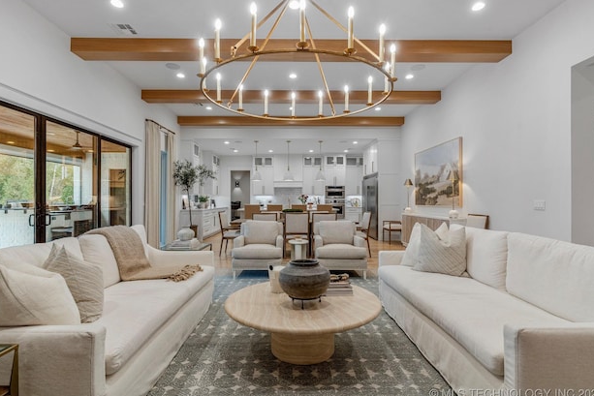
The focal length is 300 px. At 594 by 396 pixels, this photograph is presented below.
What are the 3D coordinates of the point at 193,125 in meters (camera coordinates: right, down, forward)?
(-2.65, -1.85, 7.79)

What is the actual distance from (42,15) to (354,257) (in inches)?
186

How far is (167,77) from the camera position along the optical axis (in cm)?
511

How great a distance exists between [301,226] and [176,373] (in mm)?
3879

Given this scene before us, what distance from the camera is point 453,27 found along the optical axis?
3580 millimetres

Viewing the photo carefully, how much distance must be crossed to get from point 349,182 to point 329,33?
23.6 ft

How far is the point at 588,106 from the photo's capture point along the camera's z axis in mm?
3142

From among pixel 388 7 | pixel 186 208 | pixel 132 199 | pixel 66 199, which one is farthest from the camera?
pixel 186 208

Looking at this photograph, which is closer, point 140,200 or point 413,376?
point 413,376

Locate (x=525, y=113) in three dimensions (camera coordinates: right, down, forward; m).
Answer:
(2.81, -1.04, 3.76)

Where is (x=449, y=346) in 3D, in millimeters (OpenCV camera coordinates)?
(952, 928, 1907)

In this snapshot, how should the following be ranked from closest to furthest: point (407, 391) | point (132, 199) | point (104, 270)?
1. point (407, 391)
2. point (104, 270)
3. point (132, 199)

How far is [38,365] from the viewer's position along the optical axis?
1.38 m

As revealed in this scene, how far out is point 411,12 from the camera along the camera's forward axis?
129 inches

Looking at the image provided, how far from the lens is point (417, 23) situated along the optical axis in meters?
3.50

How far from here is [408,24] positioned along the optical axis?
3.51 m

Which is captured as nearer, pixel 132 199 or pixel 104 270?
pixel 104 270

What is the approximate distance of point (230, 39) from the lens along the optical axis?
386 centimetres

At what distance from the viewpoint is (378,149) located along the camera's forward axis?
817 cm

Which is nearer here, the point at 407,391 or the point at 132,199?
the point at 407,391

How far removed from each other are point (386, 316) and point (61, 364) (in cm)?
264

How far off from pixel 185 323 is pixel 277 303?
2.73 ft

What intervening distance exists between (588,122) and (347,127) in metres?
5.22
